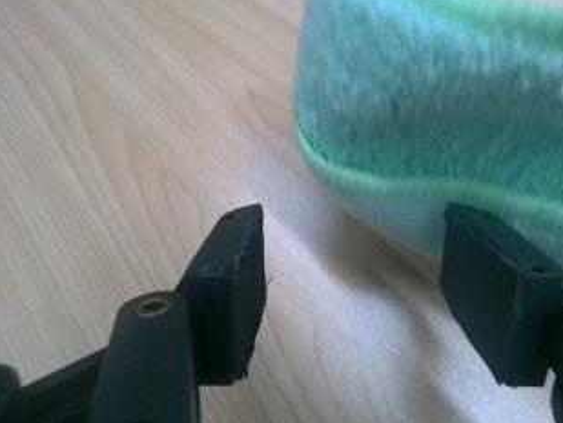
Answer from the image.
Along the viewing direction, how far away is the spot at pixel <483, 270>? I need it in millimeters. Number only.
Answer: 77
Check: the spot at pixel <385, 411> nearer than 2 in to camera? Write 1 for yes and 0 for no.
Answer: 0
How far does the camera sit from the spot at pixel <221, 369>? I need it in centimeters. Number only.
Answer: 7.5
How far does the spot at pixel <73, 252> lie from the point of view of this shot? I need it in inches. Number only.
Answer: 6.5
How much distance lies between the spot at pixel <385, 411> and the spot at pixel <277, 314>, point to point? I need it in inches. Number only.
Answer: 1.8
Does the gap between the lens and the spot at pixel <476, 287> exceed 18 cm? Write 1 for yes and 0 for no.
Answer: 0
